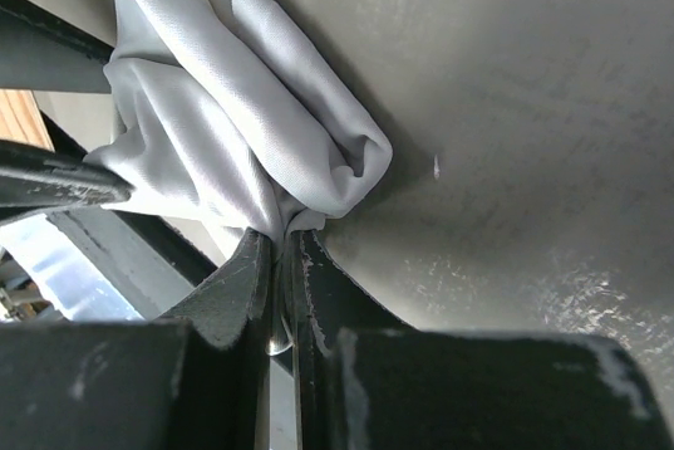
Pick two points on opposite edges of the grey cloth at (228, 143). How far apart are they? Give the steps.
Actual size ~ 7.8 cm
Edges: (115, 4), (297, 229)
Apparent size = sqrt((297 - 115)**2 + (229 - 4)**2) = 289 px
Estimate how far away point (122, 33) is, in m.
0.14
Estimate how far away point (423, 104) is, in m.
0.10
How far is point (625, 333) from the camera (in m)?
0.09
